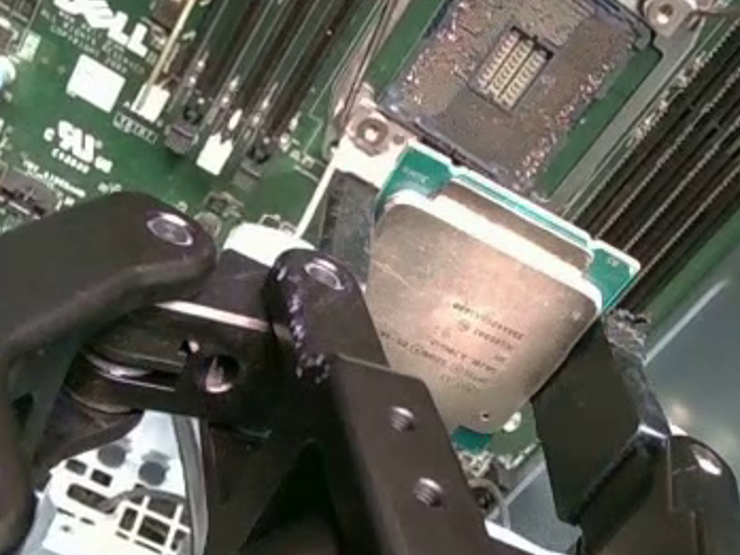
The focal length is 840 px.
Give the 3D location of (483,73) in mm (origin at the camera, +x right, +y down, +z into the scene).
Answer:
(32, -56, 235)

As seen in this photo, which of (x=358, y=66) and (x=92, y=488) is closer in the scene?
(x=358, y=66)

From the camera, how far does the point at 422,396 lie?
0.303 ft

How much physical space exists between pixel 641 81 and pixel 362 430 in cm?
18.5

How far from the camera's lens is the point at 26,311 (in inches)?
3.29

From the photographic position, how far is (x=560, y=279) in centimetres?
14.7

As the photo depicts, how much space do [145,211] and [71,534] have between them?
0.491 ft

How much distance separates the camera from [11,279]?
87 millimetres

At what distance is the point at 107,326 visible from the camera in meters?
0.103

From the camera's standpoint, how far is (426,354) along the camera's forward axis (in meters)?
0.152

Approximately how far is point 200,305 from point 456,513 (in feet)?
0.153

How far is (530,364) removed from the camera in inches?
6.07

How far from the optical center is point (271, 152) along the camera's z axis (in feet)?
0.813

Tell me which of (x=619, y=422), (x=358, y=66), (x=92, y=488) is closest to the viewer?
(x=619, y=422)

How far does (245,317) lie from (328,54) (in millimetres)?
142

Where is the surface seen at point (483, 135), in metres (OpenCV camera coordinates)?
(0.033, -0.041, 0.243)

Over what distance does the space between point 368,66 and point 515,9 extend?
42 mm

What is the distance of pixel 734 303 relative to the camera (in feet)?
0.809

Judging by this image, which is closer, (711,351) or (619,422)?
(619,422)

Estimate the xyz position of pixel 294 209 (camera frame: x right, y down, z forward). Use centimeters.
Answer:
(-2.3, -2.0, 26.0)

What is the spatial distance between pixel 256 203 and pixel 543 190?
87 millimetres

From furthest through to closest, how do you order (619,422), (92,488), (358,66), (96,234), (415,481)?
(92,488)
(358,66)
(619,422)
(96,234)
(415,481)

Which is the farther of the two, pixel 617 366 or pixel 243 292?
pixel 617 366
